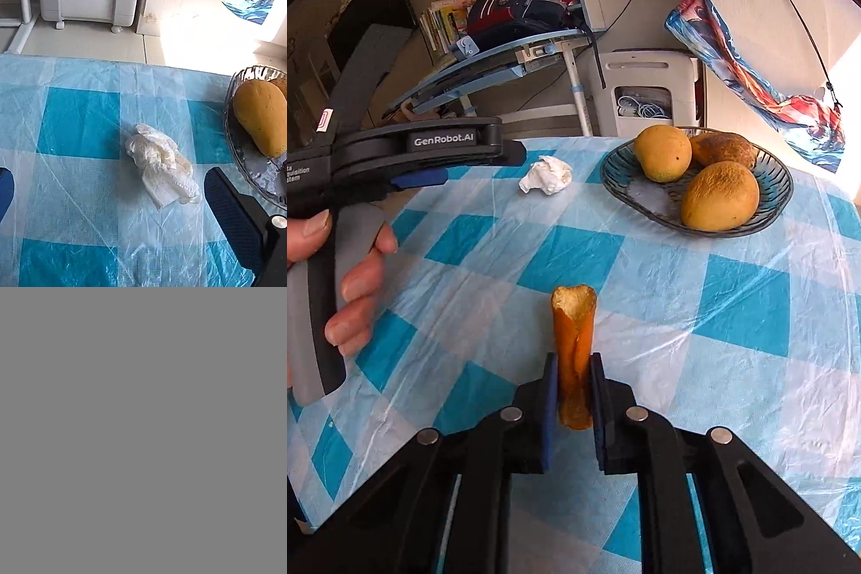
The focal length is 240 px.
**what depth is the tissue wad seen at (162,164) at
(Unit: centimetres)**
14.0 centimeters, roughly.

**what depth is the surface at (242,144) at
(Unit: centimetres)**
17.8 centimeters, roughly.

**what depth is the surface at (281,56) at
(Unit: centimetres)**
102.5 centimeters, roughly.

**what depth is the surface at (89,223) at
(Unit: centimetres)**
13.5 centimeters, roughly.

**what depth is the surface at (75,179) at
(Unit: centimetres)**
14.5 centimeters, roughly.

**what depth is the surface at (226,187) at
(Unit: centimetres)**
9.9 centimeters, roughly.

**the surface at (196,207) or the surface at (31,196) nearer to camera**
The closer one is the surface at (31,196).

